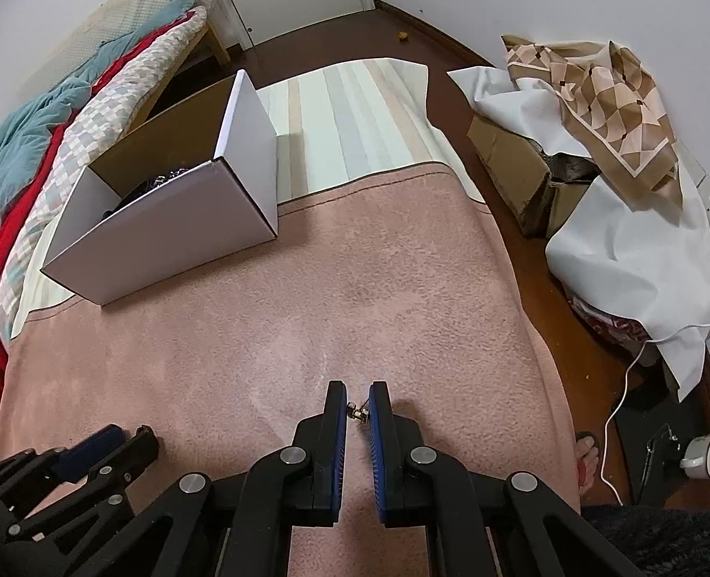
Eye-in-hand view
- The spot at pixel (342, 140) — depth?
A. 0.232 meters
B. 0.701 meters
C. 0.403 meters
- A. 0.232 meters
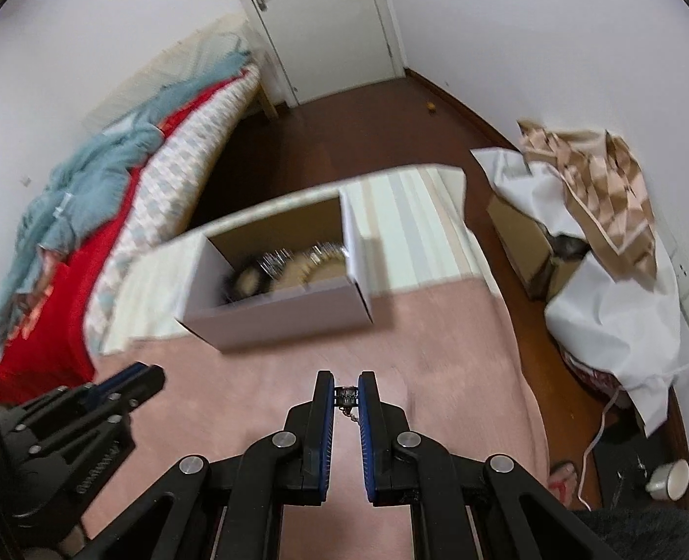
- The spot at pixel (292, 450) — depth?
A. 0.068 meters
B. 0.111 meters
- A. 0.068 meters
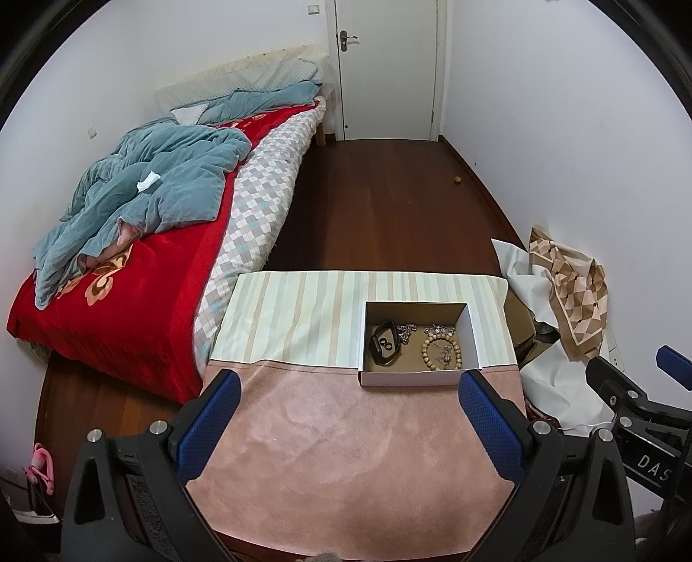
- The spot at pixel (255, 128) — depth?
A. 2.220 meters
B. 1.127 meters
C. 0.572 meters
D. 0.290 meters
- B. 1.127 meters
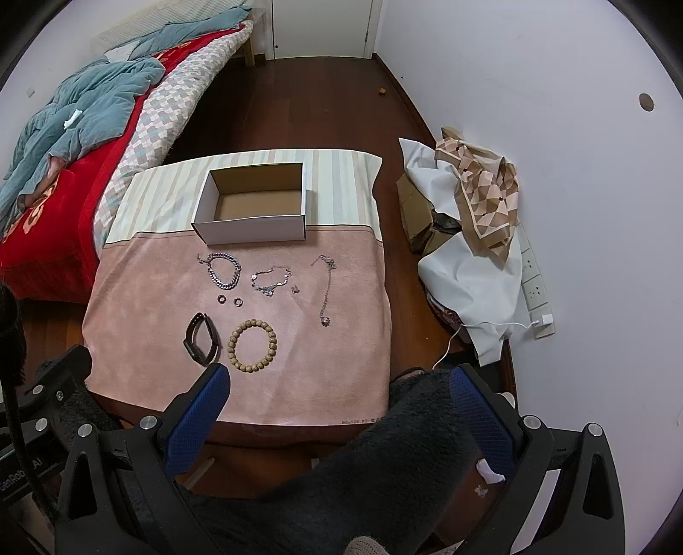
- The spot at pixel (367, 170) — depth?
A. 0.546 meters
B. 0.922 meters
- A. 0.546 meters
